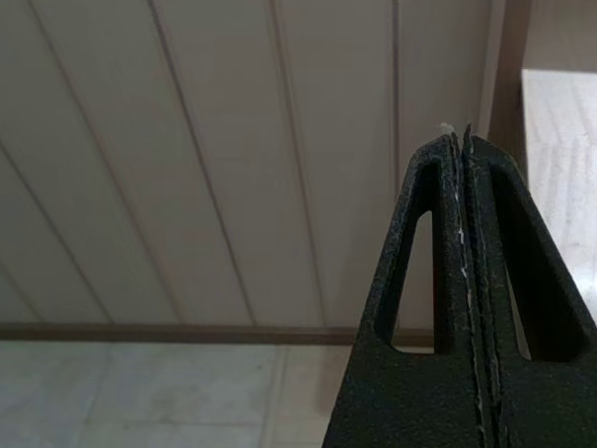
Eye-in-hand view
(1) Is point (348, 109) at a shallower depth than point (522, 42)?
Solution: no
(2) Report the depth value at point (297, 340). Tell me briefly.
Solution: The camera is 113.0 centimeters from point (297, 340).
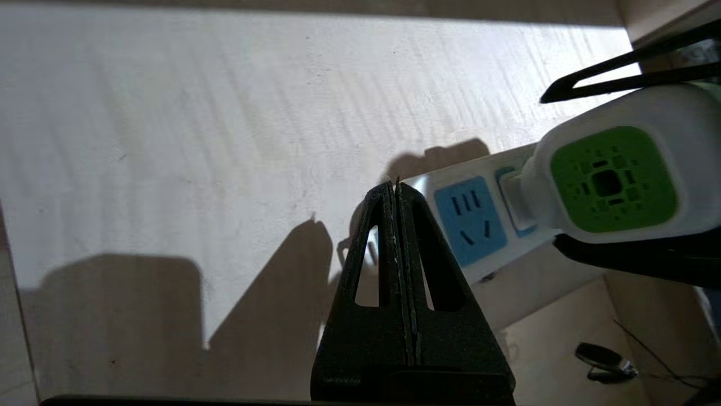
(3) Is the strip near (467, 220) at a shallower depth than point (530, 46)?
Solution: yes
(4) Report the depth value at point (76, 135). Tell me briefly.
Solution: The camera is 13.5 centimeters from point (76, 135).
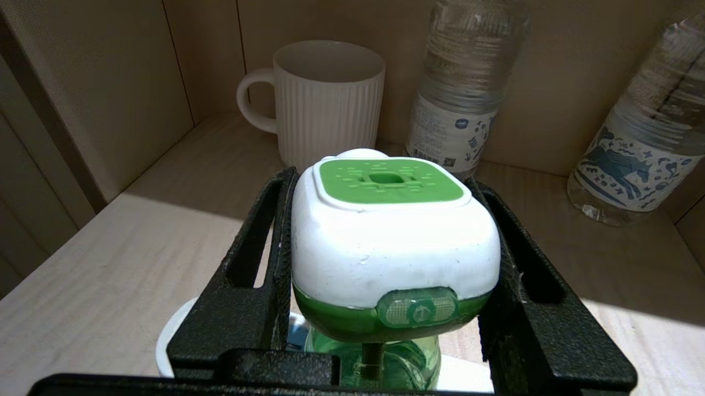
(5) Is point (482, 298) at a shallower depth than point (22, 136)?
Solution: yes
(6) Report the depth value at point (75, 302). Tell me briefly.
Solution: The camera is 21.8 centimeters from point (75, 302).
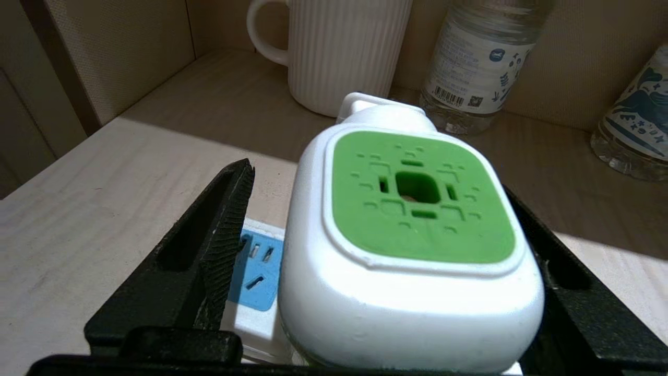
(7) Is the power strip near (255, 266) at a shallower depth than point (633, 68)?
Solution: yes
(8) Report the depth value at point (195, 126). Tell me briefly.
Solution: The camera is 25.5 centimeters from point (195, 126).
